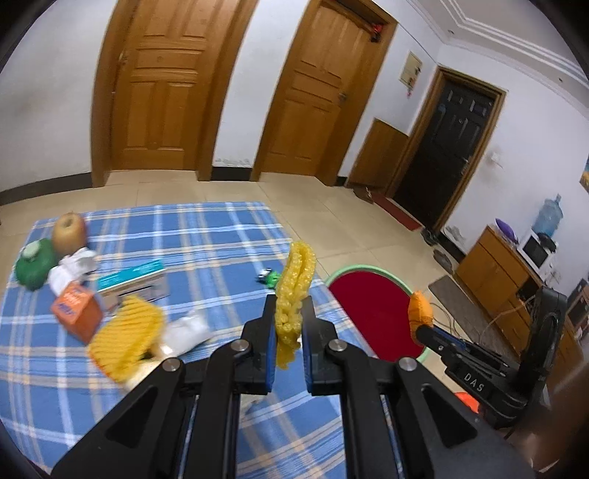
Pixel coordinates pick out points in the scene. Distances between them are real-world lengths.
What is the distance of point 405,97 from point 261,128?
1749mm

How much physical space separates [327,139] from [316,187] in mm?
569

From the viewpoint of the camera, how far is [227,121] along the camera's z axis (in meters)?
1.436

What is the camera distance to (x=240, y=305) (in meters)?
0.283

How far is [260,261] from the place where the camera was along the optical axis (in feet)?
1.179

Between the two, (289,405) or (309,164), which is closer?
(289,405)

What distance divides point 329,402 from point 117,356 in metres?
0.218

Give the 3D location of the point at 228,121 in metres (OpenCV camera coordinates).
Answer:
(-0.468, -0.897, 1.438)

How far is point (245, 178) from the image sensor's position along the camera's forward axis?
1850mm

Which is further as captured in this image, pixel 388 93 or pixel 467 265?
pixel 388 93

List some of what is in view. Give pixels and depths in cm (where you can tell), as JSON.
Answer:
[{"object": "desk", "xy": [206, 235], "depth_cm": 36.7}, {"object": "orange box", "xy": [76, 311]}, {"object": "yellow foam net", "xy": [292, 295]}, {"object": "teal carton", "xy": [132, 276], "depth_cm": 20.3}, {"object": "apple", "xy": [69, 229]}]

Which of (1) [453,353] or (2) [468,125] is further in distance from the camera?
(2) [468,125]

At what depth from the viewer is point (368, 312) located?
0.514 meters

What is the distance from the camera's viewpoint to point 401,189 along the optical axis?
107.78 inches

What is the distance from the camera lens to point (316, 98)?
5.994 feet

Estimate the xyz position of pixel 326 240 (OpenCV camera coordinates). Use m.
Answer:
(0.232, -0.020, 1.525)

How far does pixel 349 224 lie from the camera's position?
1.819 meters

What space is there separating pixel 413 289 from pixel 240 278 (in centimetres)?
142.0
